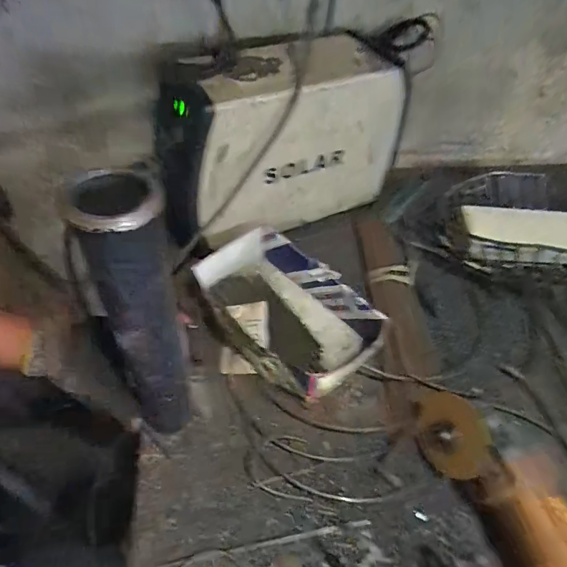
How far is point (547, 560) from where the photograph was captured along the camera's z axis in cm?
33.6

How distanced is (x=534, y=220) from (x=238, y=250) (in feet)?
1.443

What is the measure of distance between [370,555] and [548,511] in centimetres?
16.5

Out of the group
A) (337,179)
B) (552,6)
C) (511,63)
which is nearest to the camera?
(337,179)

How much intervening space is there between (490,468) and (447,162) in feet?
2.204

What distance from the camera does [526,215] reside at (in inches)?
24.14

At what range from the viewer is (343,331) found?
54.0cm

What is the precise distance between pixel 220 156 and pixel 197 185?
0.165 feet

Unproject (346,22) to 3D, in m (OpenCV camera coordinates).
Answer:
(0.103, -0.419, 0.687)

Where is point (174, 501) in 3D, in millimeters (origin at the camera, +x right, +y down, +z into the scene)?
(-108, 216, 392)

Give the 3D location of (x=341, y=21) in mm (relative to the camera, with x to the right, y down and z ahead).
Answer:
(94, -419, 684)

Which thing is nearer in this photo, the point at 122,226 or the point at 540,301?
the point at 122,226

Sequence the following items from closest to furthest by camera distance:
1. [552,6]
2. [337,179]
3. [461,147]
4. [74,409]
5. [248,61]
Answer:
[248,61]
[337,179]
[552,6]
[461,147]
[74,409]

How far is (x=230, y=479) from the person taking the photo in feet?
1.350

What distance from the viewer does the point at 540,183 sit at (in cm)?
85.2

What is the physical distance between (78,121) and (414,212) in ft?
1.970

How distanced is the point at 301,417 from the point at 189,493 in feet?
0.469

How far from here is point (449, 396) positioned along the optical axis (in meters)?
0.443

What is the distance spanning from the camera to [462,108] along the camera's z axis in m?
0.838

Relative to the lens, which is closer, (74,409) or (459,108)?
(459,108)

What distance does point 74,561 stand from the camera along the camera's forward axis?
2.200ft

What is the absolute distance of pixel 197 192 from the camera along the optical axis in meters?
0.526
